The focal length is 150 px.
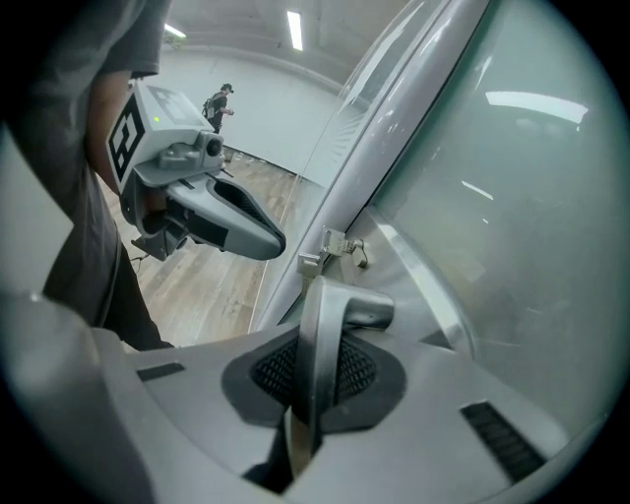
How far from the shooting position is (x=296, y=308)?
261mm

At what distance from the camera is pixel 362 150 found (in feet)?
0.498

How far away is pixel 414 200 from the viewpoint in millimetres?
118

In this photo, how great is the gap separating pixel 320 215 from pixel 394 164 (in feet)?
0.382

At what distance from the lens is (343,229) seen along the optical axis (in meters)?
0.203

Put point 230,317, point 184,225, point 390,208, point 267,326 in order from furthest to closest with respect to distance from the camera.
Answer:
point 230,317 > point 267,326 > point 390,208 > point 184,225

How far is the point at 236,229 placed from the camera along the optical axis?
0.109 metres

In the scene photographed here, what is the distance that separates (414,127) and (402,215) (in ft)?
0.357

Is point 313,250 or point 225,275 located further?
point 225,275

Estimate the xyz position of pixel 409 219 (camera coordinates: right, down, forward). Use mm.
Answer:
(85, -27, 120)

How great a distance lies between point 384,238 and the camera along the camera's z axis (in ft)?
0.435

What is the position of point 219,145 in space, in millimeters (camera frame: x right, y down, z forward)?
(-94, -102, 112)

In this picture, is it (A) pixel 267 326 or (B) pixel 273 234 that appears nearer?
(B) pixel 273 234

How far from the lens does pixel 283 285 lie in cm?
26.5

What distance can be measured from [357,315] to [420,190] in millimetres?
121

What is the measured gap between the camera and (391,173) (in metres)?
0.158

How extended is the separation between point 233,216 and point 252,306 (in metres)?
0.793

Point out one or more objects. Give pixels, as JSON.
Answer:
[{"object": "lever door handle", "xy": [324, 320]}]
